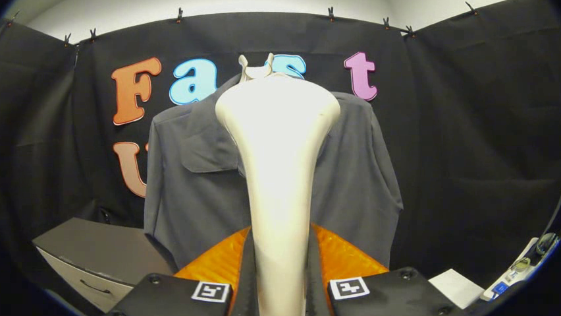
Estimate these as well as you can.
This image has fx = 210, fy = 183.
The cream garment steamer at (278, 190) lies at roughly 11.5 centimetres from the camera.
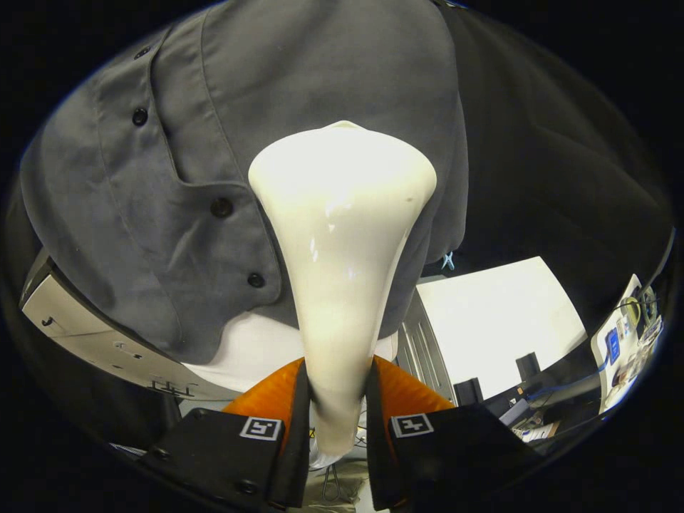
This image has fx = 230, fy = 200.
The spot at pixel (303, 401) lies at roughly 8.4 centimetres from the camera.
